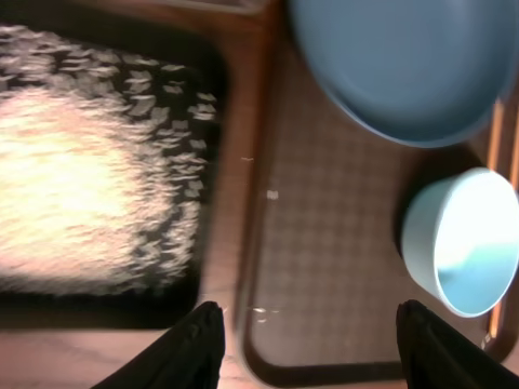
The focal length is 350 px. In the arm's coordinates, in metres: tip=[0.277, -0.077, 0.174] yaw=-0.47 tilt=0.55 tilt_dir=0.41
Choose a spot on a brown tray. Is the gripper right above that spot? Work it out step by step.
Brown tray: pixel (328, 282)
Going straight down, the gripper lands at: (217, 228)
Error right in the picture ≈ 0.091 m
Error up in the picture ≈ -0.049 m
Picture right, in the arm's axes = (cos(yaw), sin(yaw)) = (cos(-0.47), sin(-0.47)) = (0.892, -0.453)
Picture up, in the arm's axes = (-sin(yaw), cos(yaw)) = (0.453, 0.892)
Move = error right × picture right + error up × picture up = 0.091 × (0.892, -0.453) + (-0.049) × (0.453, 0.892) = (0.059, -0.085) m
New position = tip + move = (0.277, -0.077) + (0.059, -0.085) = (0.336, -0.162) m
Distance to move = √(0.059² + (-0.085)²) = 0.103 m
Lined up (within 0.02 m)? 0.103 ≥ 0.02, so no
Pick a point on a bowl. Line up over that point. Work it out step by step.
Bowl: pixel (464, 226)
Going straight down, the gripper lands at: (217, 228)
Error right in the picture ≈ 0.225 m
Error up in the picture ≈ -0.004 m
Picture right, in the arm's axes = (cos(yaw), sin(yaw)) = (cos(-0.47), sin(-0.47)) = (0.892, -0.453)
Picture up, in the arm's axes = (-sin(yaw), cos(yaw)) = (0.453, 0.892)
Move = error right × picture right + error up × picture up = 0.225 × (0.892, -0.453) + (-0.004) × (0.453, 0.892) = (0.199, -0.105) m
New position = tip + move = (0.277, -0.077) + (0.199, -0.105) = (0.476, -0.182) m
Distance to move = √(0.199² + (-0.105)²) = 0.225 m
Already lined up (within 0.02 m)? 0.225 ≥ 0.02, so no
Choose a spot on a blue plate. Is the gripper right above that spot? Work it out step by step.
Blue plate: pixel (414, 58)
Going straight down, the gripper lands at: (217, 228)
Error right in the picture ≈ 0.168 m
Error up in the picture ≈ 0.146 m
Picture right, in the arm's axes = (cos(yaw), sin(yaw)) = (cos(-0.47), sin(-0.47)) = (0.892, -0.453)
Picture up, in the arm's axes = (-sin(yaw), cos(yaw)) = (0.453, 0.892)
Move = error right × picture right + error up × picture up = 0.168 × (0.892, -0.453) + 0.146 × (0.453, 0.892) = (0.216, 0.054) m
New position = tip + move = (0.277, -0.077) + (0.216, 0.054) = (0.493, -0.023) m
Distance to move = √(0.216² + 0.054²) = 0.223 m
Lined up (within 0.02 m)? 0.223 ≥ 0.02, so no
